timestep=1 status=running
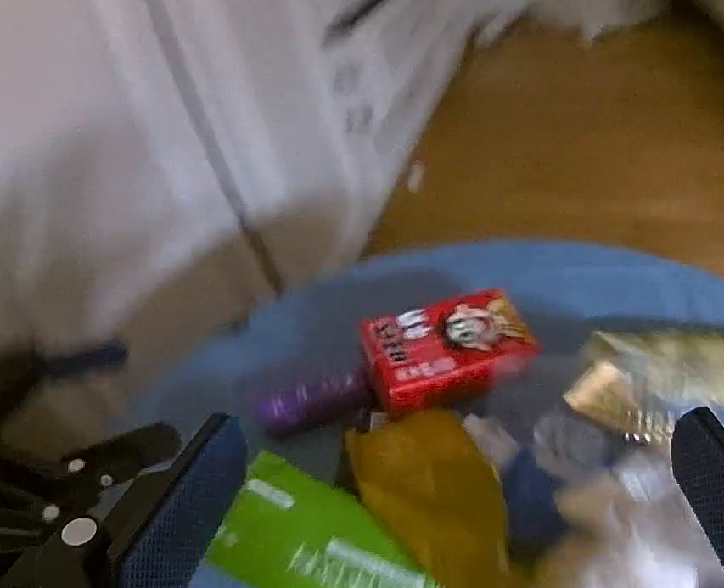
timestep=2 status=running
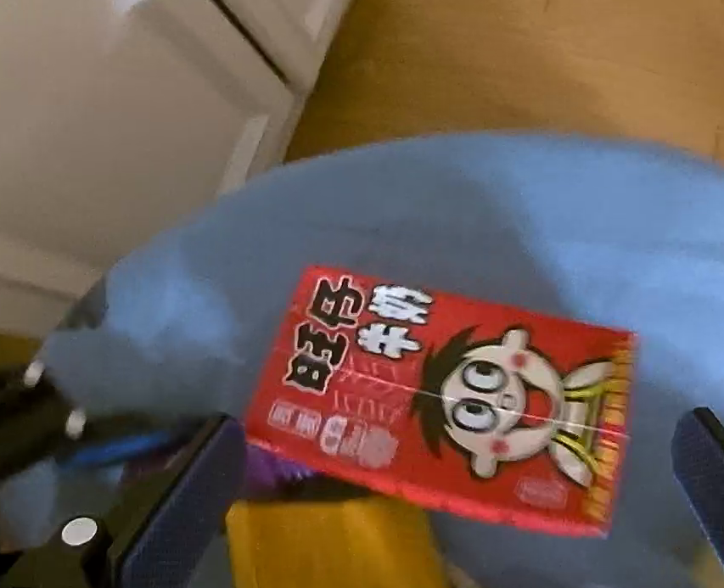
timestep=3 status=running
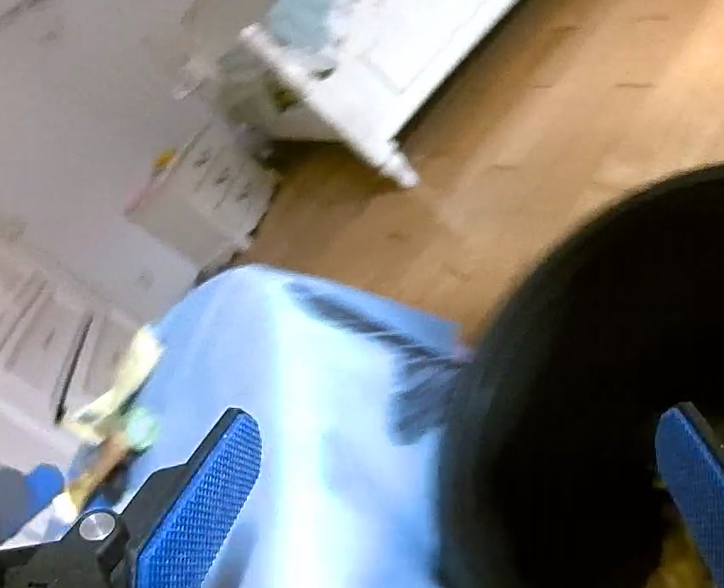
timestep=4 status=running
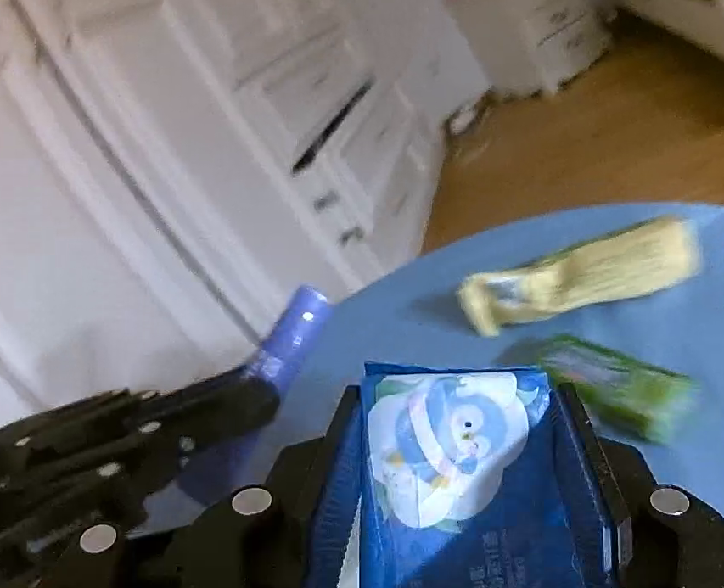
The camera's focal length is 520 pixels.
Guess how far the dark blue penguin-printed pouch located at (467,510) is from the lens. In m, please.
0.114 metres or so.
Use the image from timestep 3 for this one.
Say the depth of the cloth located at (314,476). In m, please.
Looks like 0.199 metres.
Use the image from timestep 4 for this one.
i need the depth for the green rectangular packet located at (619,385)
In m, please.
Depth: 0.217 metres.
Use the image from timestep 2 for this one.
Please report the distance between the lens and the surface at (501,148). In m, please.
Looks like 0.191 metres.
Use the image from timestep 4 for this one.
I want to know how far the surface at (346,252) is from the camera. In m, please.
Roughly 1.312 metres from the viewpoint.
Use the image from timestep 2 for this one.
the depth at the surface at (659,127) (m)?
Somewhere near 0.694 metres.
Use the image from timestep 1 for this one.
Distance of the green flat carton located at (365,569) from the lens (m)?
Close to 0.196 metres.
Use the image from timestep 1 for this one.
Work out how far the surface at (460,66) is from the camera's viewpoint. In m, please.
2.155 metres from the camera.
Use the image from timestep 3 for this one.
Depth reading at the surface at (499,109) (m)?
I'd estimate 1.538 metres.
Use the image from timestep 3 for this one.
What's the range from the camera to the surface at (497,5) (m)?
1.614 metres.
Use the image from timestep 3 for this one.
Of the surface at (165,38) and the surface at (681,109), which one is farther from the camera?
I'd go with the surface at (165,38).
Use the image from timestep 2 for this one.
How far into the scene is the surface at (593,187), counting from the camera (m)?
I'd estimate 0.167 metres.
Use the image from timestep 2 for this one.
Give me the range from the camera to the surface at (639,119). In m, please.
0.707 metres, roughly.
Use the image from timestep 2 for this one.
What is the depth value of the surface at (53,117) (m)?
Roughly 0.414 metres from the viewpoint.
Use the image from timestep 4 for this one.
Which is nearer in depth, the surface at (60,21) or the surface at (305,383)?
The surface at (305,383), I think.
